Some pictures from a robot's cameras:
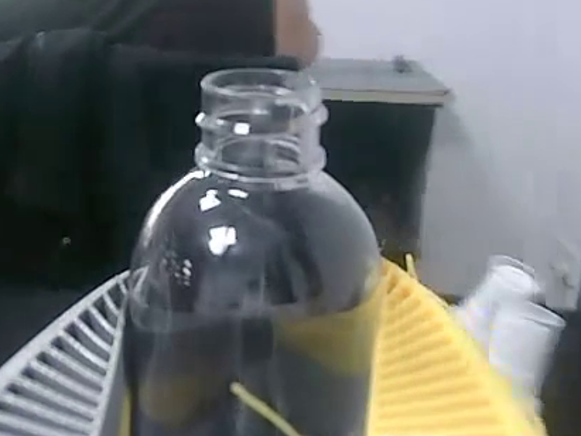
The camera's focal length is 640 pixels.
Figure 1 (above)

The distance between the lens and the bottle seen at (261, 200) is 99 millimetres.
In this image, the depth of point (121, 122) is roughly 641 millimetres.
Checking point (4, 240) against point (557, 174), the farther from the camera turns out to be point (557, 174).
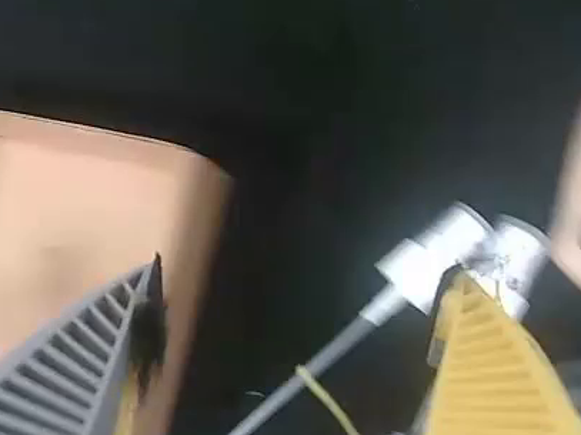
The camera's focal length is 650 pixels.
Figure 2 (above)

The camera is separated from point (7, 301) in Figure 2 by 307 millimetres.
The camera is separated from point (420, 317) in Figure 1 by 112 millimetres.
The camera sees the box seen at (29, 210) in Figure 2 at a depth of 311 millimetres.
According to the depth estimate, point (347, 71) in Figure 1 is 1668 millimetres from the camera.
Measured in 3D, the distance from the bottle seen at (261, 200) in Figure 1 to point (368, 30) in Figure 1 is 1664 millimetres.
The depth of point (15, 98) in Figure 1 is 626 millimetres.
